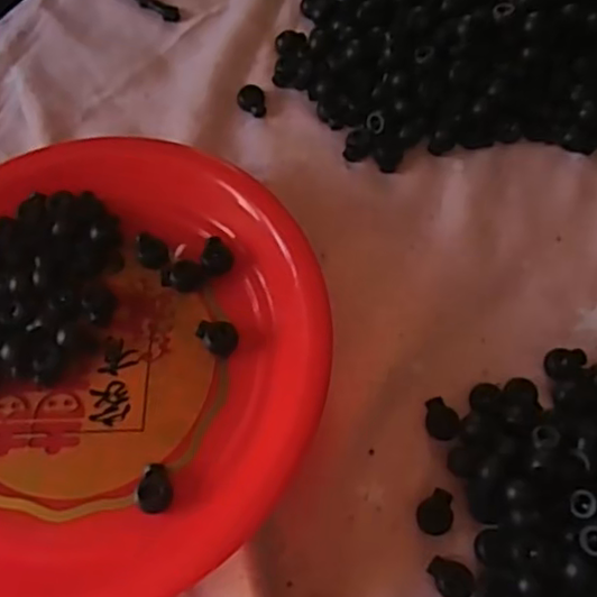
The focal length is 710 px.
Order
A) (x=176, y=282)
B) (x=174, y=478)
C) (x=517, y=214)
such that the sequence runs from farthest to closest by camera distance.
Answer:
(x=517, y=214) → (x=176, y=282) → (x=174, y=478)

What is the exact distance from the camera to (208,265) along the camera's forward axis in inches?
15.61

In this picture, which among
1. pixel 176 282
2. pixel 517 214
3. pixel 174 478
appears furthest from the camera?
pixel 517 214

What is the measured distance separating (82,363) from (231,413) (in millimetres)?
86

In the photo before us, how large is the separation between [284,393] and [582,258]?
205mm

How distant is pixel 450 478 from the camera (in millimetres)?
384

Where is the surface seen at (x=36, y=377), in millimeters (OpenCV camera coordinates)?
(-138, 41, 373)

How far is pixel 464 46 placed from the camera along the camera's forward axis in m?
0.438

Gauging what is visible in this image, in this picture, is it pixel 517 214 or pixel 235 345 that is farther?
pixel 517 214

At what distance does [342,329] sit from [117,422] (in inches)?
5.32

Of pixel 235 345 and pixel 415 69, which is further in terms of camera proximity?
pixel 415 69

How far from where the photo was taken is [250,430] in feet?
1.174

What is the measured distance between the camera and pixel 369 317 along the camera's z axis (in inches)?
16.37

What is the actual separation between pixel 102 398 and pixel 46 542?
72mm

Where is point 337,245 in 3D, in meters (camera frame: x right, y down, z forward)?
(0.023, -0.033, 0.430)

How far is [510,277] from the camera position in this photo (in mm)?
427

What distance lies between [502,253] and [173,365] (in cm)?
20.7

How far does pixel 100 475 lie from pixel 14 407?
61 millimetres

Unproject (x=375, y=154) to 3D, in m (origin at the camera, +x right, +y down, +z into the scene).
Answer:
(0.049, -0.092, 0.448)

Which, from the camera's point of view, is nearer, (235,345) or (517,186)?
(235,345)

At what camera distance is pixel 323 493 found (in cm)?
38.3

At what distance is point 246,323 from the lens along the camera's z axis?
0.389 metres

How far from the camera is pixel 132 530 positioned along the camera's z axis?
342 mm
